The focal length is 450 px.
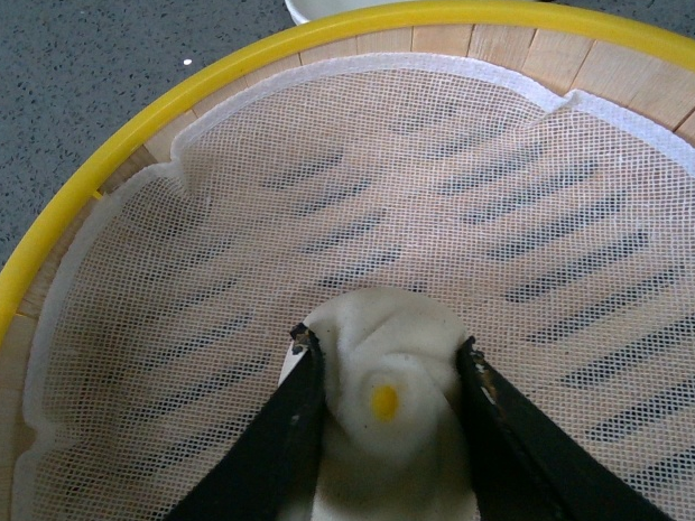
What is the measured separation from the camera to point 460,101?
14.2 cm

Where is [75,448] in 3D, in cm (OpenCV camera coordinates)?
(-7.0, 4.8, 11.2)

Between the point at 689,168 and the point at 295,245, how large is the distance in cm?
11.4

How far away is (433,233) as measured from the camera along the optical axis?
0.447 ft

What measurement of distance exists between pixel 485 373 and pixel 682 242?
86mm

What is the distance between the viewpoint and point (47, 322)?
112 mm

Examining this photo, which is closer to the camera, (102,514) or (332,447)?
(332,447)

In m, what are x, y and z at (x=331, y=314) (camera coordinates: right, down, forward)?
(-0.003, 0.011, 0.093)

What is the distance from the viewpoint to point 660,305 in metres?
0.12

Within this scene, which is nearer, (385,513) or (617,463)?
(385,513)

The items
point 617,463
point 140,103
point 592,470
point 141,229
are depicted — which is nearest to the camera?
point 592,470

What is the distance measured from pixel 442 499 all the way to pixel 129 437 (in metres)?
0.09

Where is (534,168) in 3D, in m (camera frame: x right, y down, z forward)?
(0.059, -0.029, 0.141)

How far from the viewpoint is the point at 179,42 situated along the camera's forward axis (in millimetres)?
223

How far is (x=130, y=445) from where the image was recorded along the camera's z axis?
4.63 inches

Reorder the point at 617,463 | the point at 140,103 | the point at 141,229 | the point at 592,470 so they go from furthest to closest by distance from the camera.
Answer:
the point at 140,103 → the point at 141,229 → the point at 617,463 → the point at 592,470

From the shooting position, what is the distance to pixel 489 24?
0.409 ft

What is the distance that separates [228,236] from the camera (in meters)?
0.14

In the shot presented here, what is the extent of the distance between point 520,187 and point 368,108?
54 millimetres

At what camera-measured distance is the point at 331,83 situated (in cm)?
13.8

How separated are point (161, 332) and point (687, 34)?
0.24 m

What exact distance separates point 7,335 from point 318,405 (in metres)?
0.08

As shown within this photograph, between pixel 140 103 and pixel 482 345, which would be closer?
pixel 482 345
